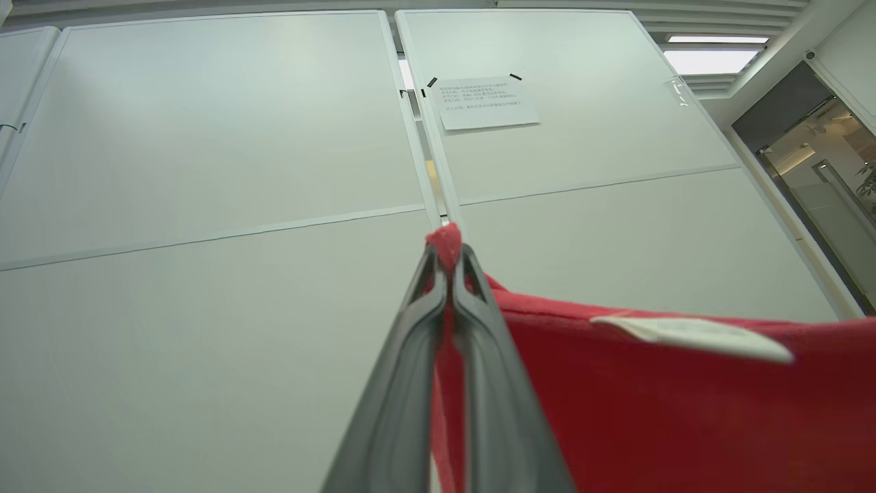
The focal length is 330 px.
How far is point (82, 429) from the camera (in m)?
0.532
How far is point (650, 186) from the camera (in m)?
0.964
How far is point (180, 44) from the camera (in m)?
0.848
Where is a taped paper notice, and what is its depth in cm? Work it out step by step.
Position in the image: (482, 103)
Edge pixels: (484, 78), (487, 126)
Size in pixels = √((487 − 484)² + (126 − 78)²) = 48 px
Physical size ≈ 13.3 cm
Depth = focal length × physical size ÷ size in pixels = 330 × 13.3 ÷ 48 = 91.4 cm
